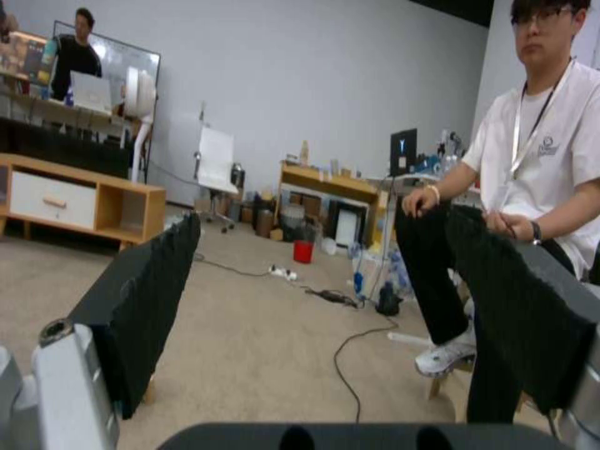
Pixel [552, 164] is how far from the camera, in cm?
97.8 cm
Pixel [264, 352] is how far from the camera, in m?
1.325 m
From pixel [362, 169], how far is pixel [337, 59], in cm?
139.6 cm
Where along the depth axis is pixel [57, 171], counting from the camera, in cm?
173.9 cm
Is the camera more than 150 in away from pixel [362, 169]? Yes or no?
Yes
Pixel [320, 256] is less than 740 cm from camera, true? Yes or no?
Yes
